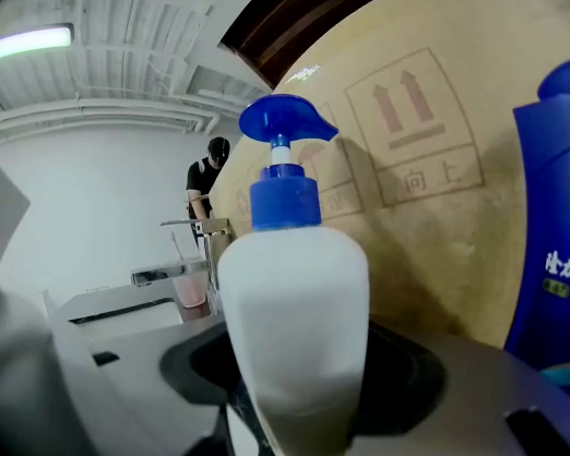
What's the distance from my viewpoint to pixel (323, 285)?
4.9 centimetres
ok so pixel (161, 187) and pixel (392, 230), which one is further away from the camera in this shot
pixel (161, 187)
the depth at pixel (278, 220)?
6.1 centimetres
how about pixel (166, 186), is it farther than 93 centimetres from the camera
Answer yes or no.
yes
